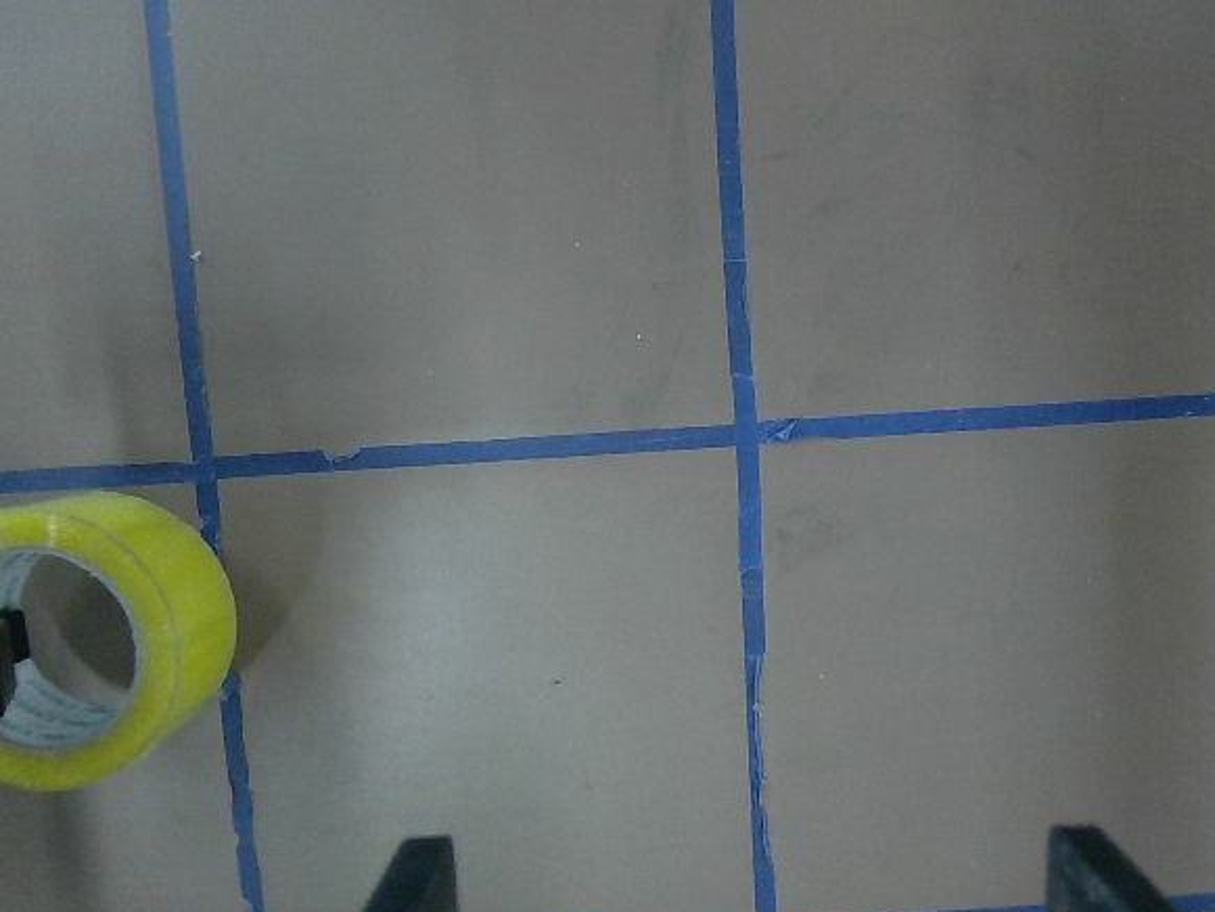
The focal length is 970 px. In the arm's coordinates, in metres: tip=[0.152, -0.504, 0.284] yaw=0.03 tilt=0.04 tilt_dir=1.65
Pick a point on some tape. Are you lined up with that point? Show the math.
Tape: at (63, 741)
Going straight down, the gripper lands at: (703, 595)
Error right in the image ~ -0.250 m
Error up in the image ~ -0.042 m
Image right, in the arm's axes = (cos(yaw), sin(yaw)) = (cos(0.03), sin(0.03)) = (1.000, 0.030)
Image up, in the arm's axes = (-sin(yaw), cos(yaw)) = (-0.030, 1.000)
Move = error right * image right + error up * image up = -0.250 * (1.000, 0.030) + (-0.042) * (-0.030, 1.000) = (-0.249, -0.050) m
Target = tip + move = (0.152, -0.504) + (-0.249, -0.050) = (-0.097, -0.554) m
Distance to move = sqrt((-0.249)**2 + (-0.050)**2) = 0.254 m
Lined up (within 0.02 m)? 0.254 >= 0.02, so no
